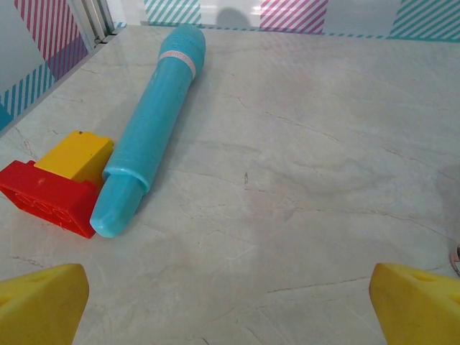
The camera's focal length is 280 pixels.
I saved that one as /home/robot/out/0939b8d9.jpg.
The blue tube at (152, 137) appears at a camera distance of 20 centimetres.
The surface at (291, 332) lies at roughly 14 centimetres from the camera.
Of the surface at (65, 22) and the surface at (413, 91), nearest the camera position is the surface at (413, 91).
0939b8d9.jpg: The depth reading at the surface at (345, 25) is 38 centimetres.
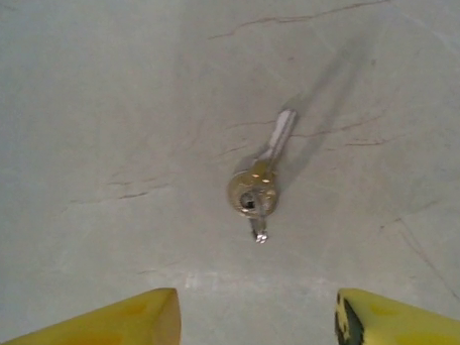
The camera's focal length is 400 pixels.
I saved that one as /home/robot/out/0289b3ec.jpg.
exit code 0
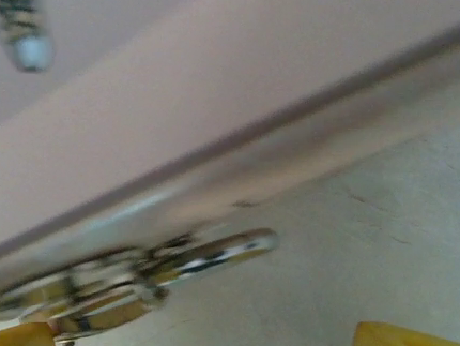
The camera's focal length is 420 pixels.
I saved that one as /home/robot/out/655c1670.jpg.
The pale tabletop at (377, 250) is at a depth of 11 centimetres.
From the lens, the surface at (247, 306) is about 12 centimetres away.
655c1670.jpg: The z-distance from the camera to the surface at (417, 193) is 11 centimetres.
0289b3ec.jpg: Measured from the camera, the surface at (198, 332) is 14 centimetres away.
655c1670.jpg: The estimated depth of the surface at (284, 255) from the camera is 12 centimetres.
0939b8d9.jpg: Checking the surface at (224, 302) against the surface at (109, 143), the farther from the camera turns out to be the surface at (109, 143).
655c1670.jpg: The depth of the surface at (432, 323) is 11 centimetres.
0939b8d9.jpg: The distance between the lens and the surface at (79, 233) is 18 centimetres.
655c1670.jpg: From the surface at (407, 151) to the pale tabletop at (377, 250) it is 3 centimetres.
